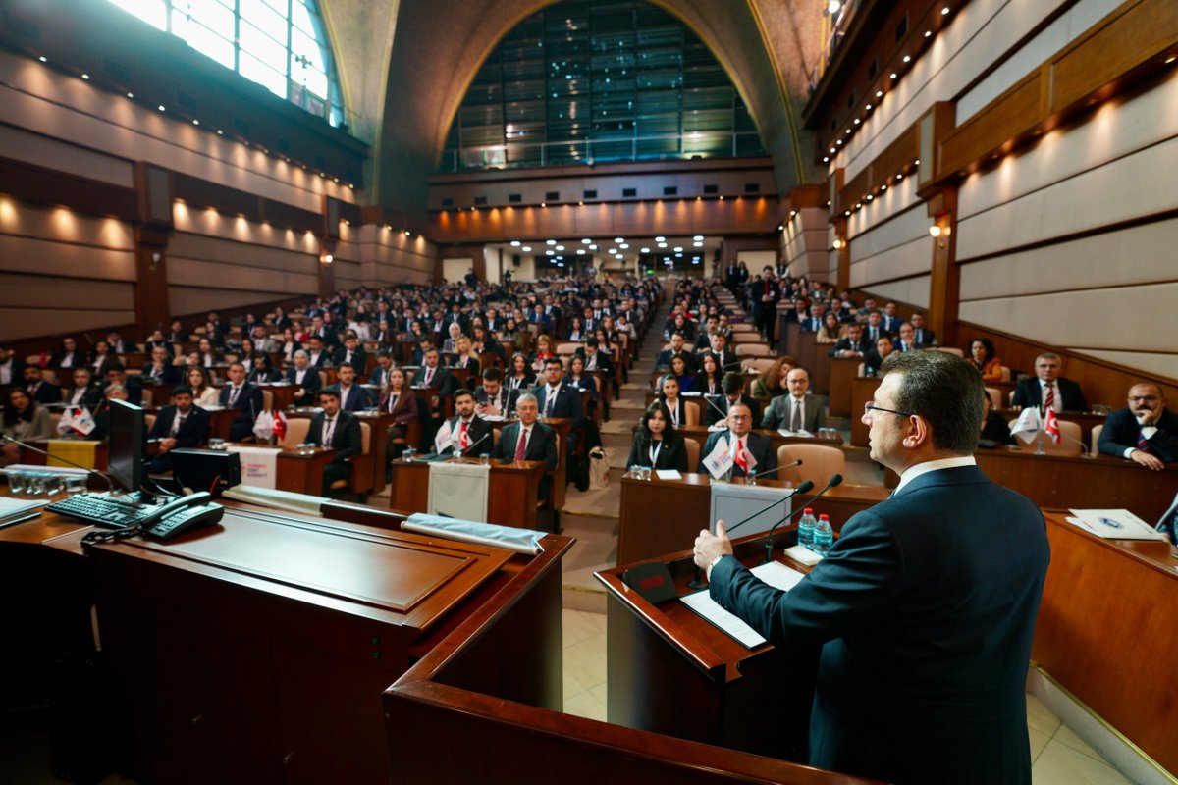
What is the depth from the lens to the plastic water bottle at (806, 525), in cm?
200.4
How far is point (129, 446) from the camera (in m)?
1.952
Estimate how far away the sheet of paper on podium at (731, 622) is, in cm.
159.8
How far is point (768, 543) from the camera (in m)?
1.859
